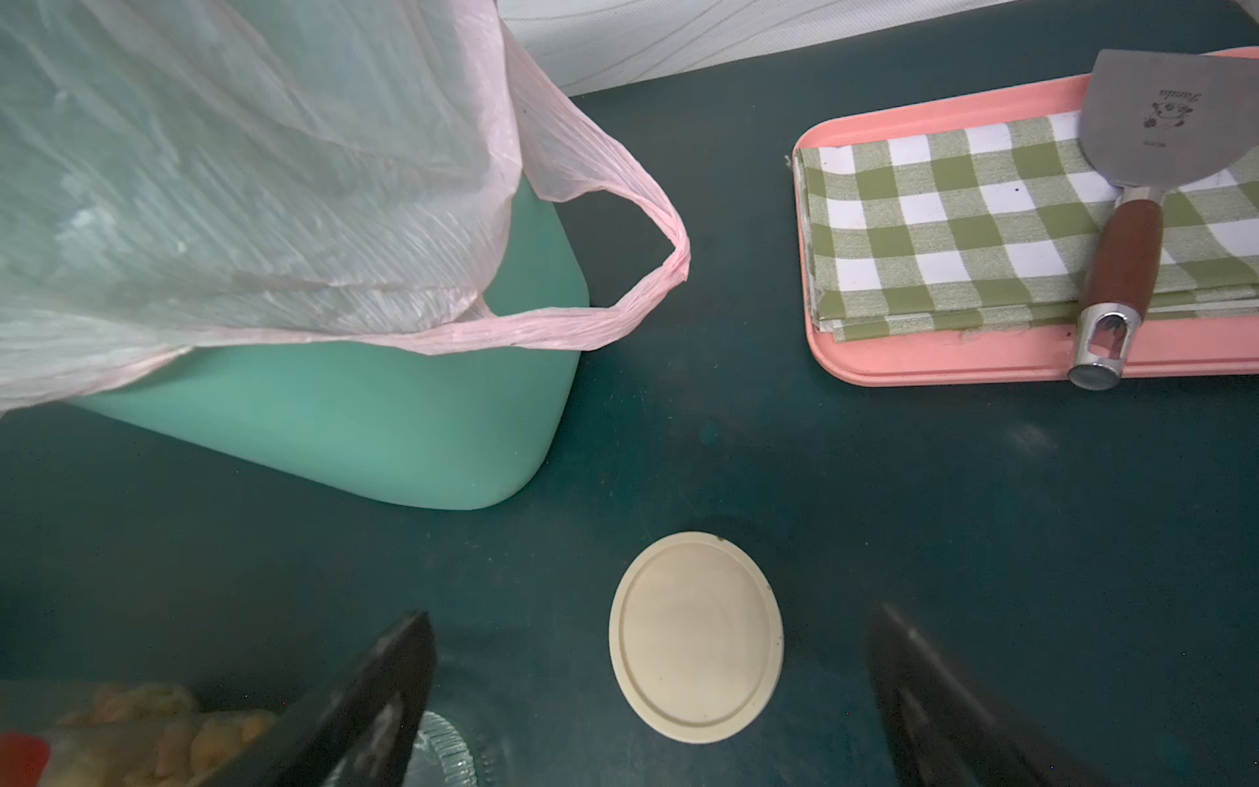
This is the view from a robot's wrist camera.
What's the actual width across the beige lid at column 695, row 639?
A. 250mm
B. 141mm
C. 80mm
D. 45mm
C

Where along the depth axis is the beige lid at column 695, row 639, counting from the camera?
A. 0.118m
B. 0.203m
B

